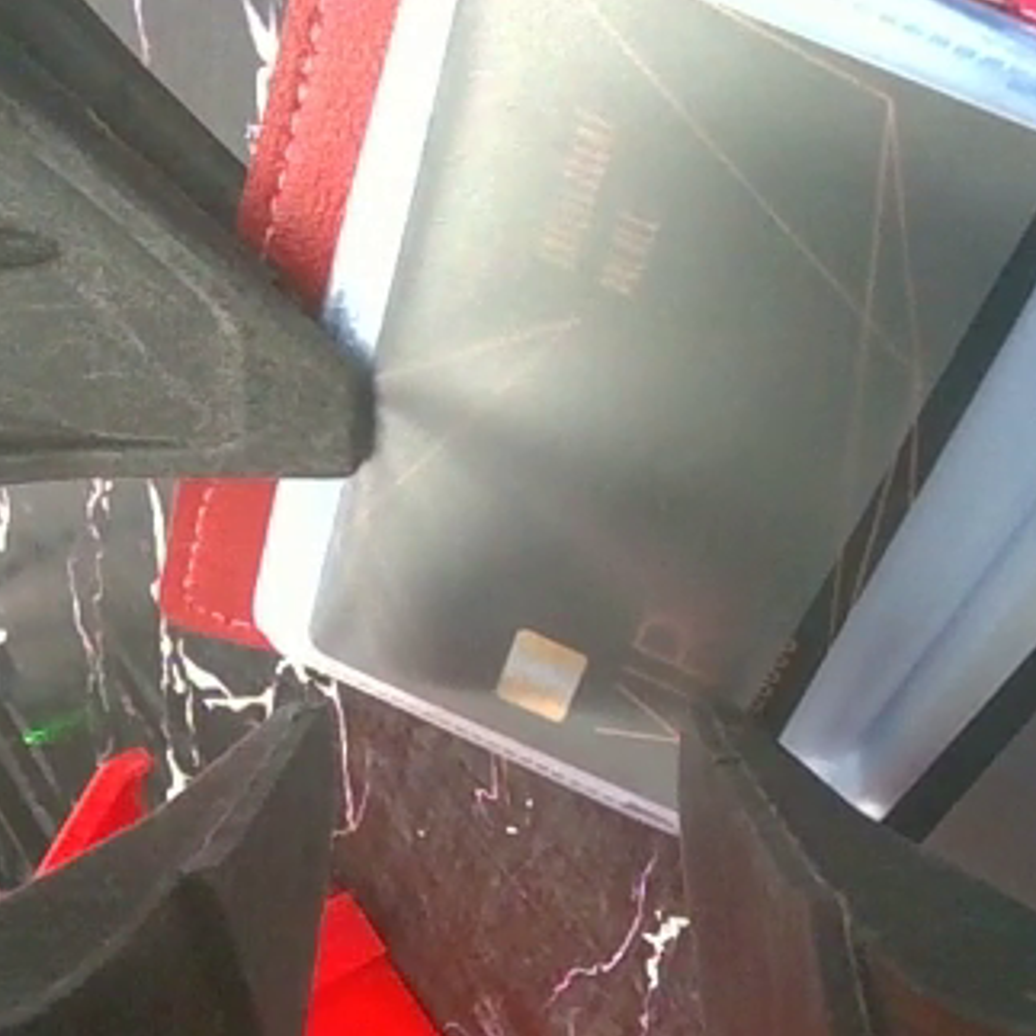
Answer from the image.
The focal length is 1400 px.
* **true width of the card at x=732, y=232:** 5cm
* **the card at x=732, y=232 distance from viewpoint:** 12cm
